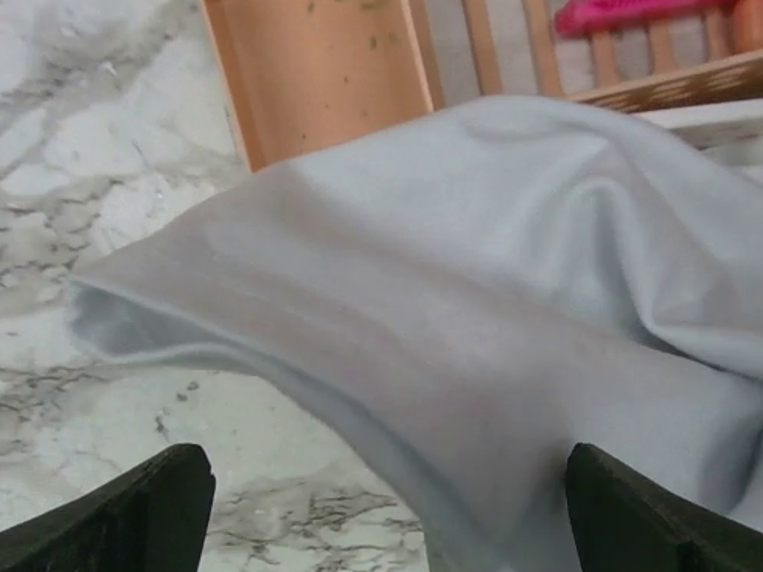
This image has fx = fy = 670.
Input: Which way should I jog the tool to line it up with the white basket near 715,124, left or right?
a. right
b. left
Output: a
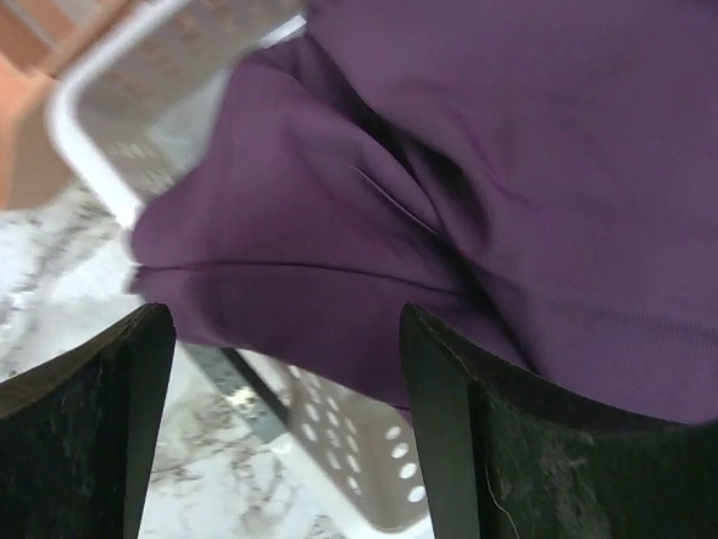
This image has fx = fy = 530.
Input: Which way should I jog the tool to line it up with the white basket near 137,99, left or right?
a. left
b. right
Output: a
